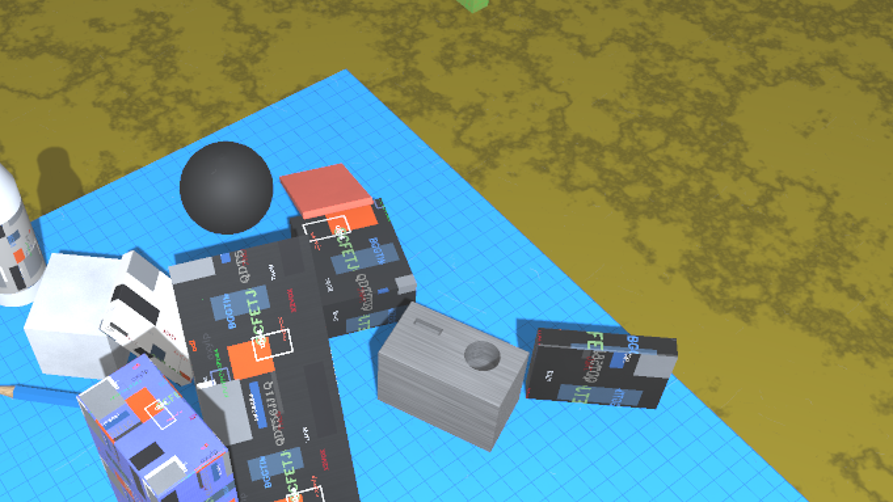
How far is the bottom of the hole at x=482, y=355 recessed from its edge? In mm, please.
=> 20 mm
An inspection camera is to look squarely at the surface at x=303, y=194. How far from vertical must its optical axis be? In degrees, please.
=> 29 deg
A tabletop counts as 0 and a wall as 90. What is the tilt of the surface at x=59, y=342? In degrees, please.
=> 90 deg
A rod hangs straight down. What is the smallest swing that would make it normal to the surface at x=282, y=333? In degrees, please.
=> 54 deg
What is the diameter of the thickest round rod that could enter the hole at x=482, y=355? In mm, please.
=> 22 mm
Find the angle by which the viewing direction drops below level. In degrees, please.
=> 51 deg
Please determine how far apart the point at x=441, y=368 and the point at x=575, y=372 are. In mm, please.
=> 88 mm
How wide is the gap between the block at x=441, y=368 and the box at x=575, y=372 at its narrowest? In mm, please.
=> 4 mm
